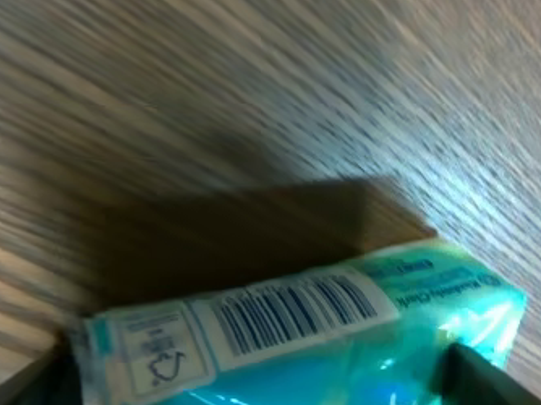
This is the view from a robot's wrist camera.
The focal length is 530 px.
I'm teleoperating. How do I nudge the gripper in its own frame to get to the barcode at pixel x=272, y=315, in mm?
3 millimetres to the right, then 14 millimetres up, then 0 millimetres back.
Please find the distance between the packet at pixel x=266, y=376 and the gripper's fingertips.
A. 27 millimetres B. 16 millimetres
B. 16 millimetres
